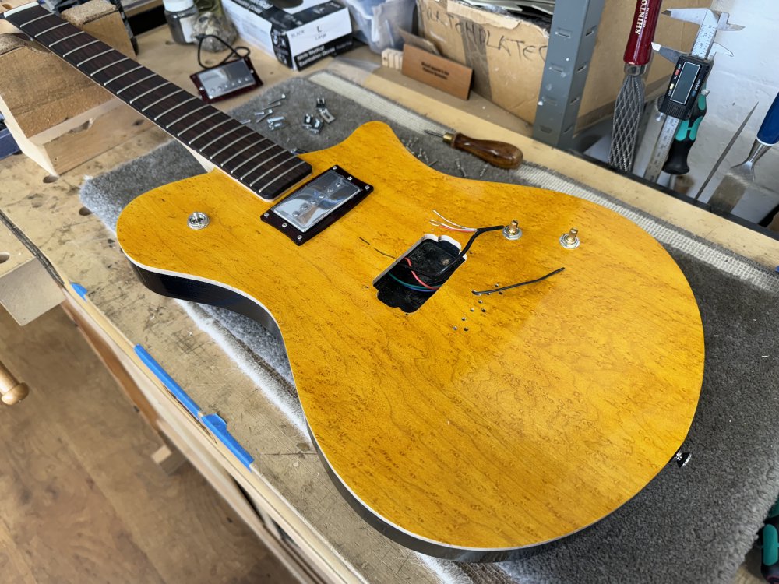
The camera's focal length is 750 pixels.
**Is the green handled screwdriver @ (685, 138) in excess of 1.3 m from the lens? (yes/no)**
no

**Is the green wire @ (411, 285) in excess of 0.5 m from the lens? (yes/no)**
yes

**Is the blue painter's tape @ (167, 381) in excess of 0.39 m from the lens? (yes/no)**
yes

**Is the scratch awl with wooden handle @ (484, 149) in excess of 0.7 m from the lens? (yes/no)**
yes

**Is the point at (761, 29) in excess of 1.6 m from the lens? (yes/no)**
no

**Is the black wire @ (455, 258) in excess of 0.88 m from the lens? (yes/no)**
no

